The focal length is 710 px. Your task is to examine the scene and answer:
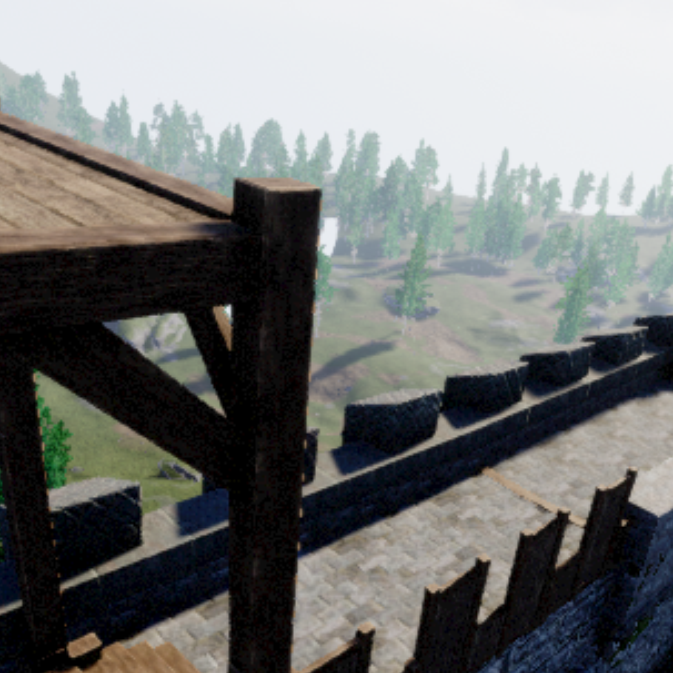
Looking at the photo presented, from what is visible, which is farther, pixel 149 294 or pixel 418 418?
pixel 418 418

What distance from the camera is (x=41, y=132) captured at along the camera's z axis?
18.1 feet

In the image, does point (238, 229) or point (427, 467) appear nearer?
point (238, 229)

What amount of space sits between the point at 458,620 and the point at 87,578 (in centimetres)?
474

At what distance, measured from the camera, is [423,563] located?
37.5 feet

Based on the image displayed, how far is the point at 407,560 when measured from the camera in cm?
1148

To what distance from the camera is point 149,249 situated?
3101 mm

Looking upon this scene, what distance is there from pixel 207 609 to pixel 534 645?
5.25 metres

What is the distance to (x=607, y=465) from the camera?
15.2 meters

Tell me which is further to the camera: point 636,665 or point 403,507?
point 636,665

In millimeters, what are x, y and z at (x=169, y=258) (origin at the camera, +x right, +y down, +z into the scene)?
(-669, -295, 3169)

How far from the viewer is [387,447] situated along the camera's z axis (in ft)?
41.9

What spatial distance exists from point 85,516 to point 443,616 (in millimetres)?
4633

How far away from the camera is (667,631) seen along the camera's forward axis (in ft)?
55.9

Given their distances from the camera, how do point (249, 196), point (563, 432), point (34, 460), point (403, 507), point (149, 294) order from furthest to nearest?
point (563, 432) → point (403, 507) → point (34, 460) → point (249, 196) → point (149, 294)

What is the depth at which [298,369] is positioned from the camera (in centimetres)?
376

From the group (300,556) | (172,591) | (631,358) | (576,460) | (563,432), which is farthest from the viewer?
(631,358)

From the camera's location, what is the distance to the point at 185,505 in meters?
10.8

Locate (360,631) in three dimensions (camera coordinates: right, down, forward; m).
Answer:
(0.26, 3.12, 7.14)

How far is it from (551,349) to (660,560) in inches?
238

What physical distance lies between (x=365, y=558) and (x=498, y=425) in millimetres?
4665

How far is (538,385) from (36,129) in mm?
13161

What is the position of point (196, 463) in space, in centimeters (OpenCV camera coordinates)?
(-69, 66, 364)
